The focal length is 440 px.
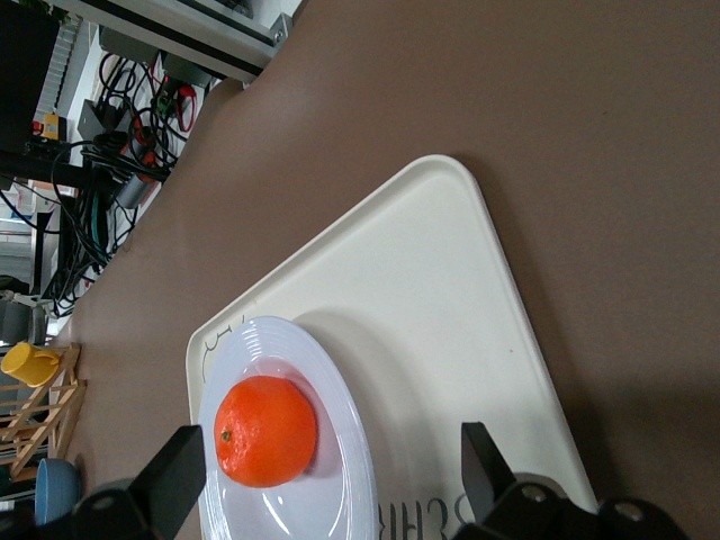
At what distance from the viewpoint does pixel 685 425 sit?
0.163 m

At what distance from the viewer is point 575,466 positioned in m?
0.186

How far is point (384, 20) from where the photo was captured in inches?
11.85

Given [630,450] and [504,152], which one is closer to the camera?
[630,450]

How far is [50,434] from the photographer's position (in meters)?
0.957

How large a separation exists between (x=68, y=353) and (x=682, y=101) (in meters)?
1.085

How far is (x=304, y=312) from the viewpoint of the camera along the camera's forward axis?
33.8 centimetres

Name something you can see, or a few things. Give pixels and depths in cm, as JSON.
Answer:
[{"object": "orange", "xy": [267, 430], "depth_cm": 27.9}]

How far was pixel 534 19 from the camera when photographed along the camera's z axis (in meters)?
0.219

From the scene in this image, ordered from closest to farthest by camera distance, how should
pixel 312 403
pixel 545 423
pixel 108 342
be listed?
pixel 545 423 < pixel 312 403 < pixel 108 342

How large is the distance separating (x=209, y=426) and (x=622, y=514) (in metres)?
0.377

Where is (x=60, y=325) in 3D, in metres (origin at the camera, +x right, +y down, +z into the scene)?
(-0.760, 0.136, 1.084)

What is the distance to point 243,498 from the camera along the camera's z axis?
0.379 meters

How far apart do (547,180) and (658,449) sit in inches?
4.87

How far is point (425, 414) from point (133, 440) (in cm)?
55.4

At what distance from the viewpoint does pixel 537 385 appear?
201 millimetres

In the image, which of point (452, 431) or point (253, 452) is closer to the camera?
point (452, 431)

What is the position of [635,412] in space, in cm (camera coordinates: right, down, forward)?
(11.1, 5.7, 17.5)
